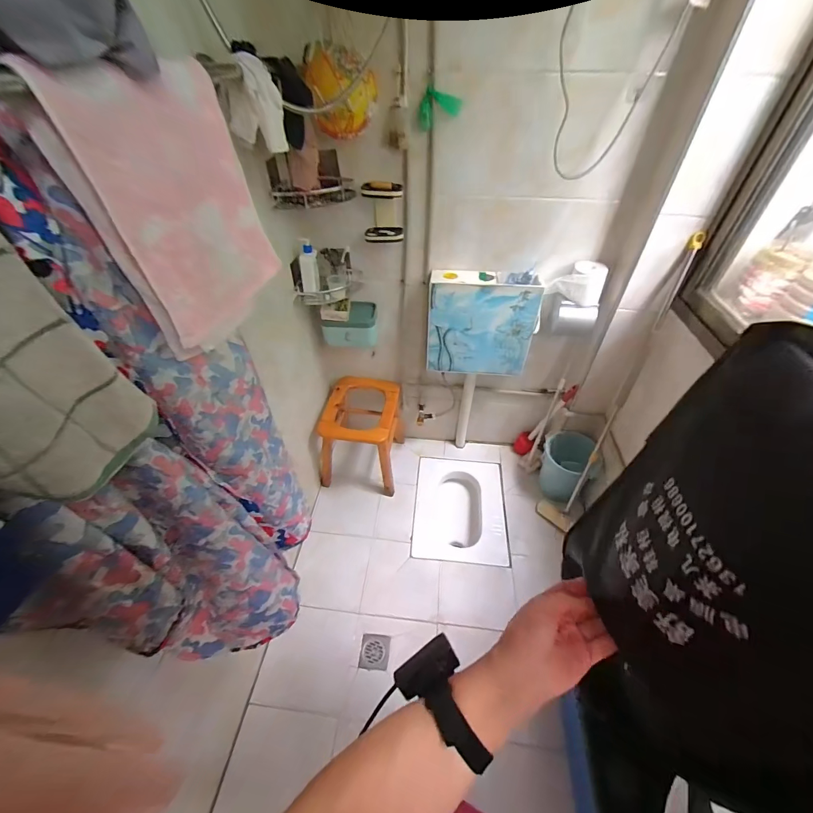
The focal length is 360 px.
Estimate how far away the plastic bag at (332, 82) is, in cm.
78.1
